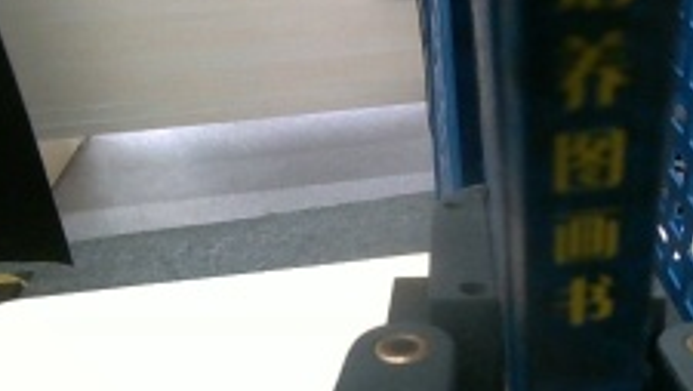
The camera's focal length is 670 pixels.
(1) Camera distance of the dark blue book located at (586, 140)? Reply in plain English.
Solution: The dark blue book located at (586, 140) has a depth from the camera of 0.05 metres.
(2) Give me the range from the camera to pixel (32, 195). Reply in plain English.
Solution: The camera is separated from pixel (32, 195) by 1.26 metres.
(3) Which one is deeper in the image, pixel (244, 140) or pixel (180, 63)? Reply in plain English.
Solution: Of pixel (180, 63) and pixel (244, 140), the one farther from the camera is pixel (244, 140).
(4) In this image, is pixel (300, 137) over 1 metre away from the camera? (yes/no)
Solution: yes
